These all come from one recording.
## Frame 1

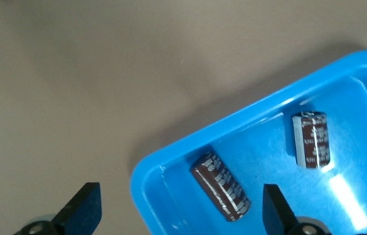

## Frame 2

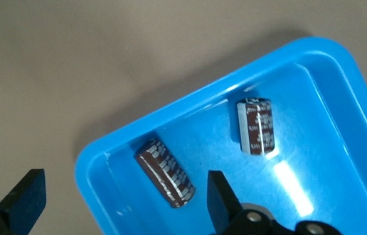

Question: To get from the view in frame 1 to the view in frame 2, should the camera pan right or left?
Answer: right

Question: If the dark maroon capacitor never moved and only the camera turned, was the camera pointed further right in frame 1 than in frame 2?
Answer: no

